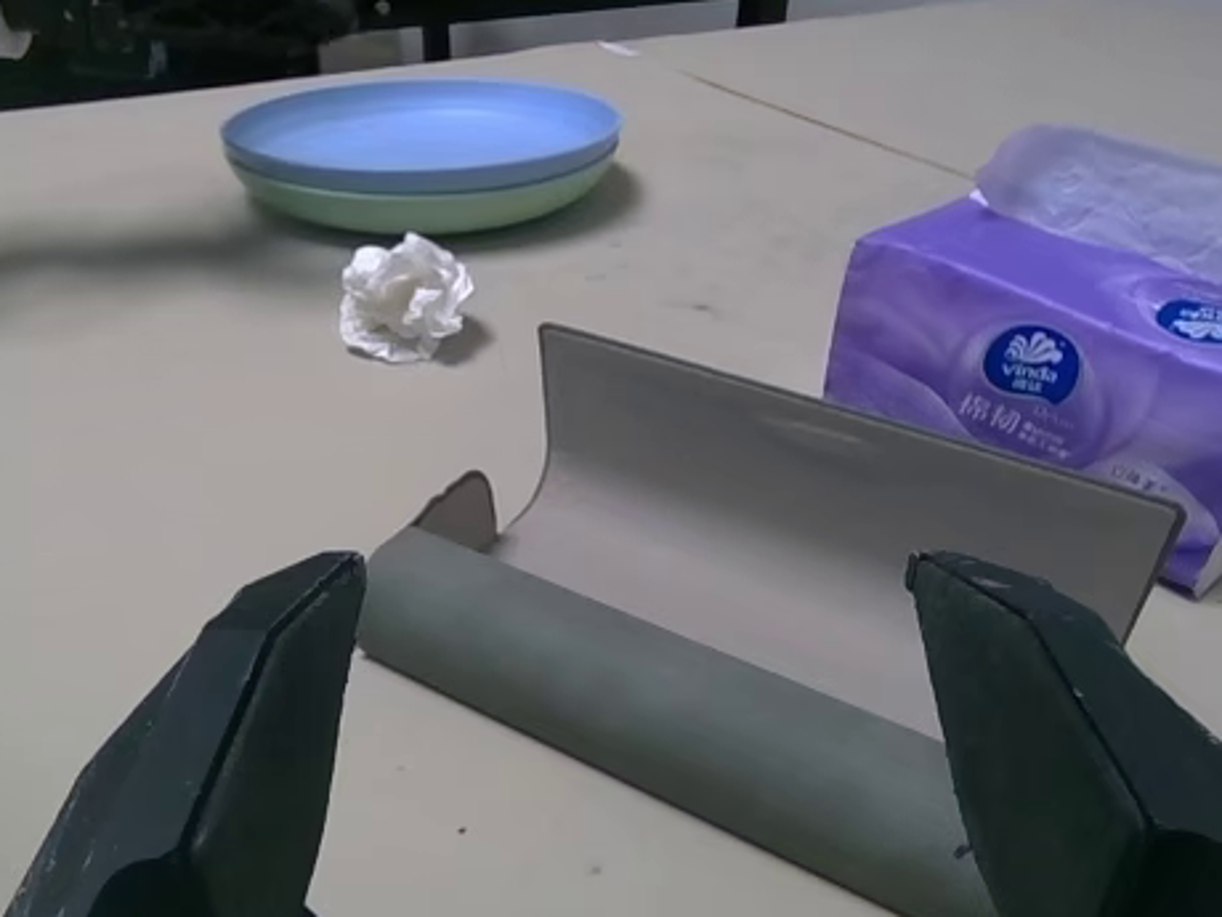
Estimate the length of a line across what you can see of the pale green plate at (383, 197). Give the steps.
True size ≈ 14.6 cm
Edges: (259, 200), (586, 194)
Apparent size = √((586 − 259)² + (200 − 194)²) = 327 px
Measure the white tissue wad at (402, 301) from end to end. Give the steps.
True size ≈ 4.4 cm
Edges: (386, 361), (421, 238)
Apparent size = √((421 − 386)² + (361 − 238)²) = 128 px
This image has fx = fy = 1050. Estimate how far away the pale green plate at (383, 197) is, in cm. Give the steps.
Distance from the camera = focal length × true size / apparent size = 1050 × 14.6 / 327 = 46.9 cm
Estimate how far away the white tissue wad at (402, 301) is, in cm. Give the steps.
Distance from the camera = focal length × true size / apparent size = 1050 × 4.4 / 128 = 36.1 cm
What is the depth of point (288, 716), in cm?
10.0
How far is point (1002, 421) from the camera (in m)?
0.287
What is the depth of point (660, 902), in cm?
19.4
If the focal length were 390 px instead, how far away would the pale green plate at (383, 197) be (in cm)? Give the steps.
Distance from the camera = focal length × true size / apparent size = 390 × 14.6 / 327 = 17.4 cm
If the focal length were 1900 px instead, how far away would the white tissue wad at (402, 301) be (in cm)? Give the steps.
Distance from the camera = focal length × true size / apparent size = 1900 × 4.4 / 128 = 65.3 cm
